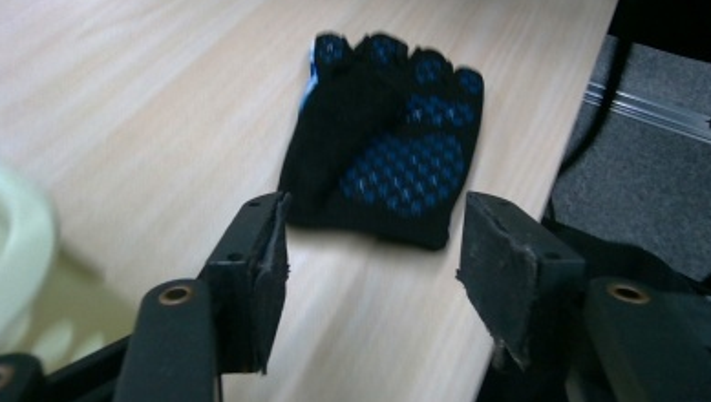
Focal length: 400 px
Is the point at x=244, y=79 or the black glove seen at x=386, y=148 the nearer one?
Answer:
In the depth comparison of the point at x=244, y=79 and the black glove seen at x=386, y=148, the closer one is the black glove seen at x=386, y=148.
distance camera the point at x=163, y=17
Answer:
From the lens, the point at x=163, y=17 is about 230 mm away.
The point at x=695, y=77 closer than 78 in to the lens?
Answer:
yes
